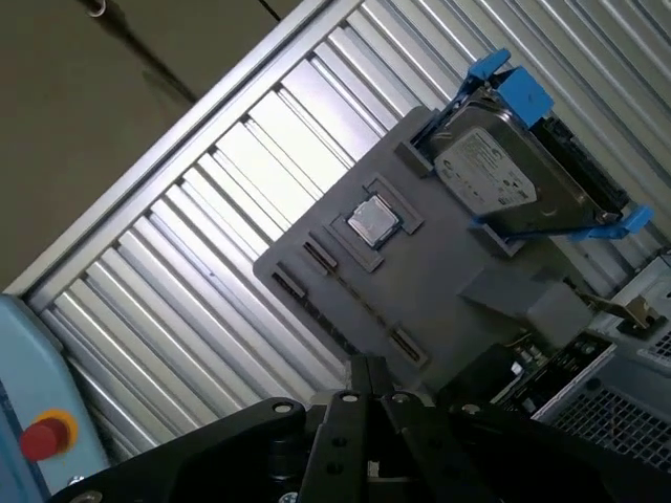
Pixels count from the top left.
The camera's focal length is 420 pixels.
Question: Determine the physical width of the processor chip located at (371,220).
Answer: 0.034 meters

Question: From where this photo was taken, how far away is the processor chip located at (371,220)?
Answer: 0.345 meters

